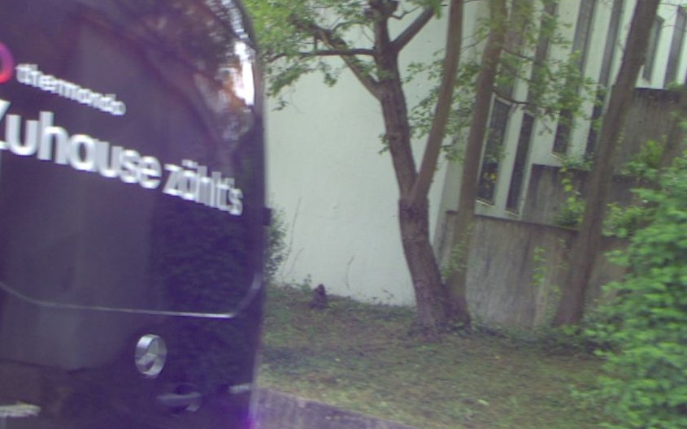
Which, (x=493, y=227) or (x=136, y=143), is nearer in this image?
(x=136, y=143)

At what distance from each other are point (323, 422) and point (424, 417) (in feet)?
2.60

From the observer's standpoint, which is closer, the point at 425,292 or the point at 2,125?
the point at 2,125

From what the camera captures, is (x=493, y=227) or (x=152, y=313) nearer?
(x=152, y=313)

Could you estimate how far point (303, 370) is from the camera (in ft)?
23.4

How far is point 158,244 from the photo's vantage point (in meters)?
2.45

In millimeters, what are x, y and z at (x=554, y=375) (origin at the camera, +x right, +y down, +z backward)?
(1875, 1418, -7594)

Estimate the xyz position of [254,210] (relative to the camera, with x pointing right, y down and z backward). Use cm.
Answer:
(-34, -2, -308)

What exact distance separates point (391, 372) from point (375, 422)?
3.95 ft

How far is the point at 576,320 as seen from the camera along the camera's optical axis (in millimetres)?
8844

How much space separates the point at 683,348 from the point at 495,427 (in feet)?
4.88

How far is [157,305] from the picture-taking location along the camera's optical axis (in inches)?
91.7

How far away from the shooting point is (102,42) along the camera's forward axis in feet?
7.00

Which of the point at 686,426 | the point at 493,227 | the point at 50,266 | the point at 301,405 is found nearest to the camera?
the point at 50,266

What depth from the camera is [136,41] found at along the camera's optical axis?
2289 millimetres

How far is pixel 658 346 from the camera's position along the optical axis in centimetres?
586

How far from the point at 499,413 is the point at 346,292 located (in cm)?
444

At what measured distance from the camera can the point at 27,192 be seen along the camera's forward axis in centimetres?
193

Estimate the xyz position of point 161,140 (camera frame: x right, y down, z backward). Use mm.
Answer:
(-537, -214, -2333)

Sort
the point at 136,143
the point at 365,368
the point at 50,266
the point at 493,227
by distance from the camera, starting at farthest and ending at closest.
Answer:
the point at 493,227
the point at 365,368
the point at 136,143
the point at 50,266

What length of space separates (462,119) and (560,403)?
4697 mm

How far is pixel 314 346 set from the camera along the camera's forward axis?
26.3ft

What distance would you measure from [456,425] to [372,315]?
140 inches
